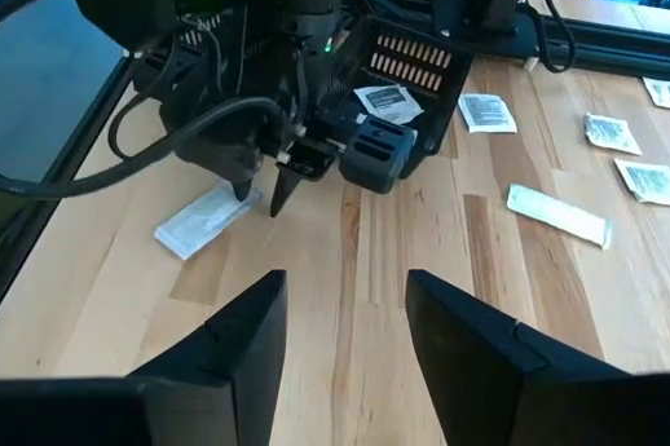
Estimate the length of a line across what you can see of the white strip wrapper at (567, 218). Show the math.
Actual size ≈ 9.0 cm
Endpoints: (509, 194), (611, 237)
Apparent size = sqrt((611 - 509)^2 + (237 - 194)^2) = 111 px
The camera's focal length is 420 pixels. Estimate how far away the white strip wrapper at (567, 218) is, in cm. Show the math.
Depth = focal length * actual size / apparent size = 420 * 9.0 / 111 = 34.1 cm
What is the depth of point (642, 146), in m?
0.421
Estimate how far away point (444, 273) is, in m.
0.314
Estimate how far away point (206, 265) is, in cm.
29.8
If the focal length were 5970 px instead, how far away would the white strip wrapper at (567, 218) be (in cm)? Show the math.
Depth = focal length * actual size / apparent size = 5970 * 9.0 / 111 = 484.1 cm
